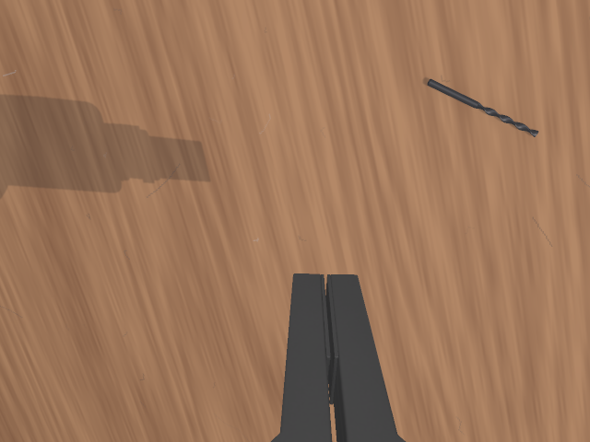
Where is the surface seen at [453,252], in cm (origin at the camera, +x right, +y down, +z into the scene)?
(8.2, 1.7, 21.3)

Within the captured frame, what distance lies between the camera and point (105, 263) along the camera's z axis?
23.5cm

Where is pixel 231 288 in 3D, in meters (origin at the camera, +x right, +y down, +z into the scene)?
(-0.036, 0.038, 0.230)

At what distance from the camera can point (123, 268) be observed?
0.769ft

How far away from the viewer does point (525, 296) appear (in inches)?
8.44

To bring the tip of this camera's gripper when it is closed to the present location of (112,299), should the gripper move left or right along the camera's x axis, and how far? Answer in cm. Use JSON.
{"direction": "left", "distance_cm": 11.6}

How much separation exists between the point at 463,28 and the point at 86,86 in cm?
18.8

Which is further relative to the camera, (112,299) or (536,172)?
(112,299)

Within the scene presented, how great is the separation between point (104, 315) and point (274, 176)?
0.133 metres

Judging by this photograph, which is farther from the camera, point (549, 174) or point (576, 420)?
point (576, 420)

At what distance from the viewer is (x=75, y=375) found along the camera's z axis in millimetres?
255

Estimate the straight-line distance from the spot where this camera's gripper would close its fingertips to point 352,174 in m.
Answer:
0.094

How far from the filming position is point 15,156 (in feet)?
0.737

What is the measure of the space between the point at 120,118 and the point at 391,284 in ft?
0.552

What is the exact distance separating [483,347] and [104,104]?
9.47 inches

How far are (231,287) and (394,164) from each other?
11.1 cm

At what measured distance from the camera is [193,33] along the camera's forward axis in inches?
7.88

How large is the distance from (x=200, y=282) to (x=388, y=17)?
6.58 inches

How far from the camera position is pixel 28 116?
219mm

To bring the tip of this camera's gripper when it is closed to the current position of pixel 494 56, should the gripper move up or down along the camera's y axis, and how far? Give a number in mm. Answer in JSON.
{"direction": "up", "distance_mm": 100}

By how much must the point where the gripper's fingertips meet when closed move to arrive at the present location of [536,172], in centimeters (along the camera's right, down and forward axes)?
(10.8, -4.8, 6.9)

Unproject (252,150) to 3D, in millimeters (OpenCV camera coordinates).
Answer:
(-22, -36, 211)

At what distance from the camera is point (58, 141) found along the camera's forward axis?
220 mm

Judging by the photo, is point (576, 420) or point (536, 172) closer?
point (536, 172)

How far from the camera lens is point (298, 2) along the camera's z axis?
19.2 cm
